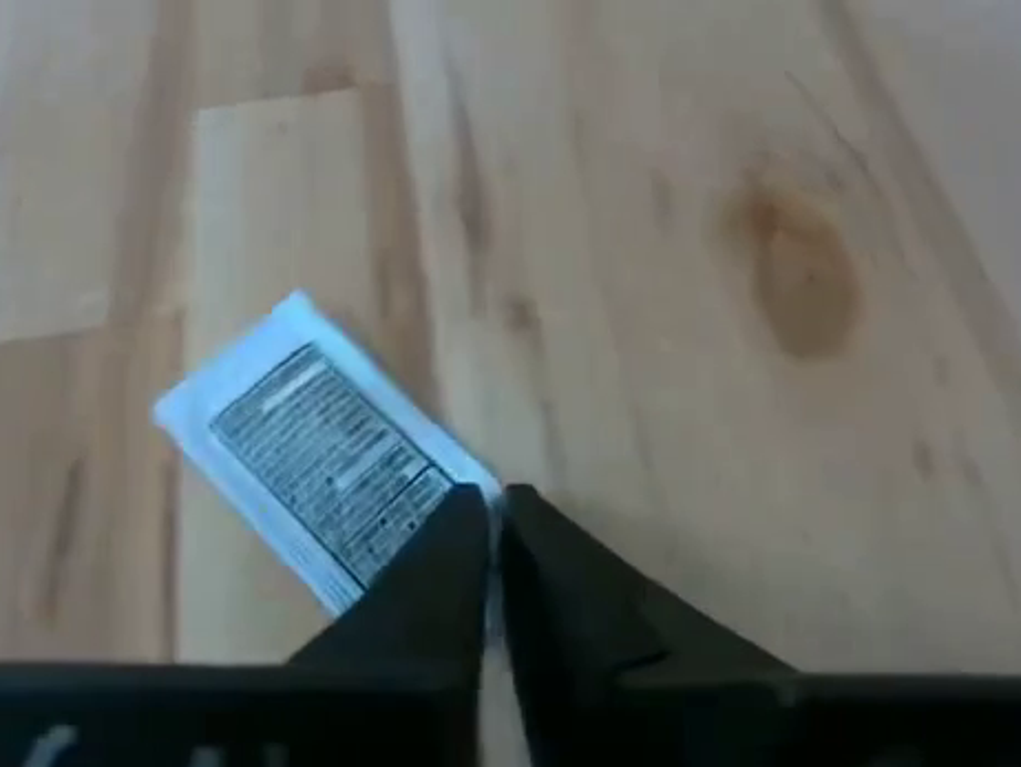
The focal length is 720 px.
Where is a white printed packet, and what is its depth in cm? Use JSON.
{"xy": [334, 465], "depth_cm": 11.7}
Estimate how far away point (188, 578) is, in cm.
11.3
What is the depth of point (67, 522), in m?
0.118
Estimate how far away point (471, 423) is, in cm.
12.1
